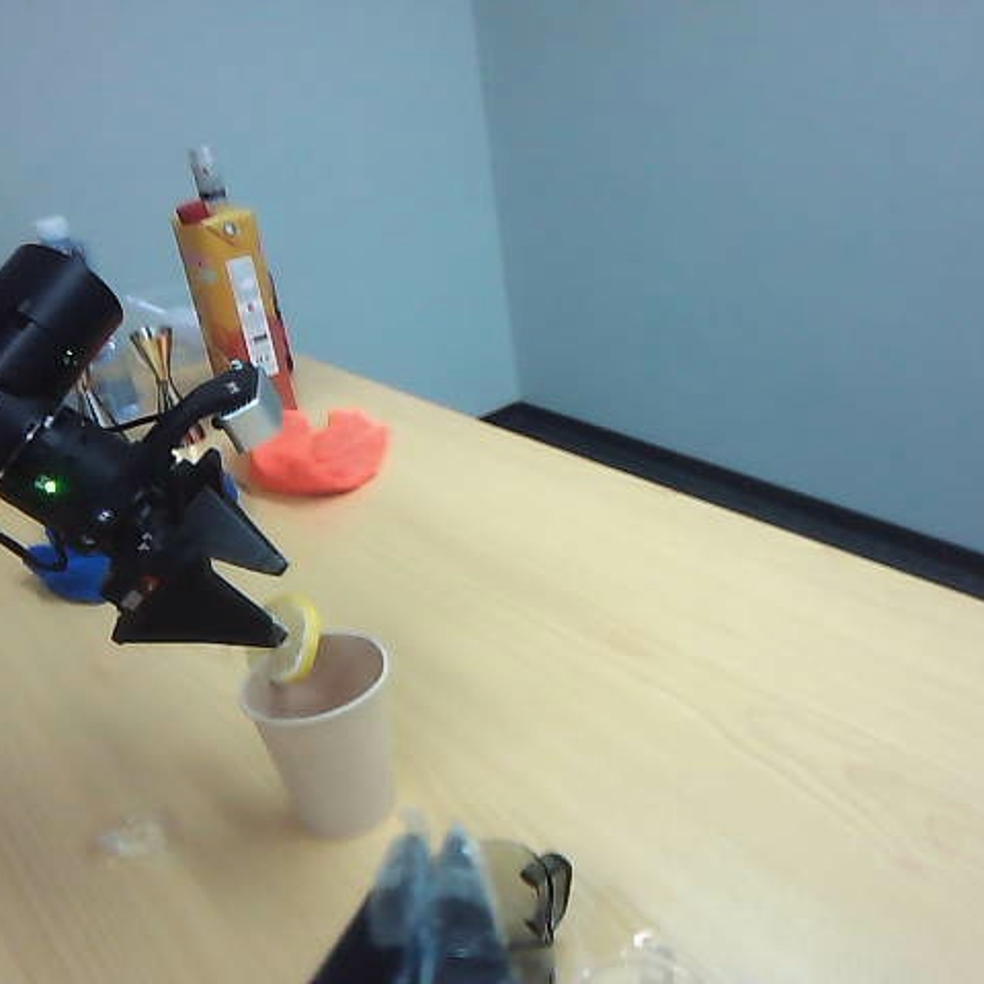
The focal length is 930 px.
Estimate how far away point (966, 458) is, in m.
1.862
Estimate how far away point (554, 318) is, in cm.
266.4
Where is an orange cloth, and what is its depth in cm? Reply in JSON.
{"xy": [333, 460], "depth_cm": 89.4}
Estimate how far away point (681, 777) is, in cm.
52.1
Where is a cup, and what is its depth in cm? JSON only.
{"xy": [322, 726], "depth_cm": 45.7}
